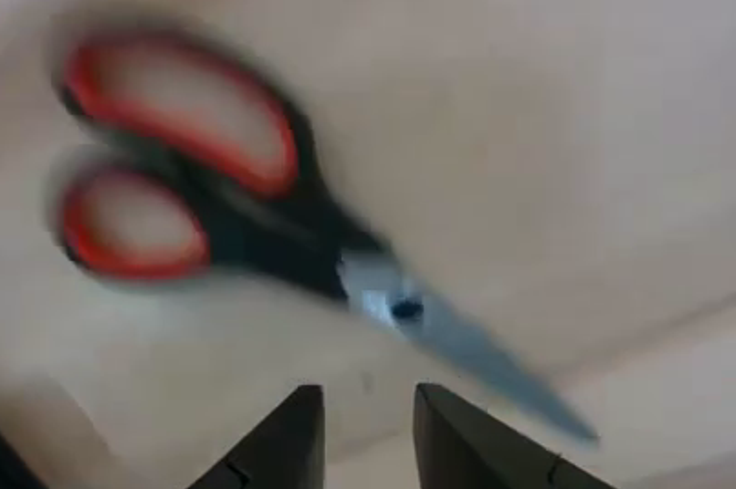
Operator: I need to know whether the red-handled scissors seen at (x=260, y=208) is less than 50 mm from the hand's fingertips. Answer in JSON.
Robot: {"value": false}
